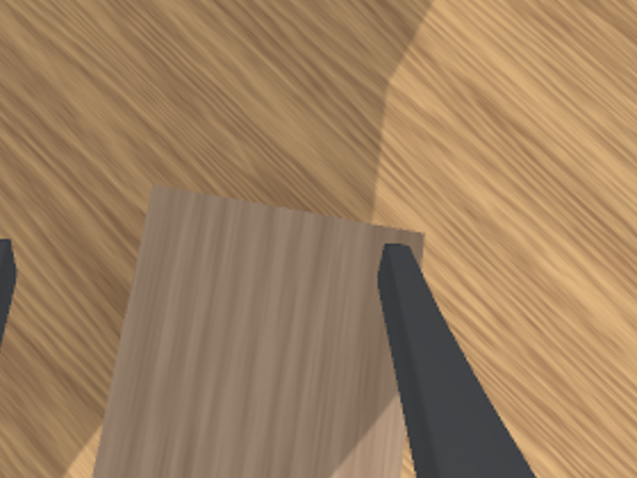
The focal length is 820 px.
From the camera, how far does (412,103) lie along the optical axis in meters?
0.261

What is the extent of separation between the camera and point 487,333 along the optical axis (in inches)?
9.92

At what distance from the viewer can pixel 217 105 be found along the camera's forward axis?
25.1 cm

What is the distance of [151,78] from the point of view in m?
0.249

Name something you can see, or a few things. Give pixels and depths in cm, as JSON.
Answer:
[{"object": "cube", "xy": [258, 363], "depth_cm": 17.9}]

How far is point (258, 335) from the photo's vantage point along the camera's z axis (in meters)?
0.180

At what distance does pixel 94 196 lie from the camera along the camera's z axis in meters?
0.240

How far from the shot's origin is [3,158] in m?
0.238
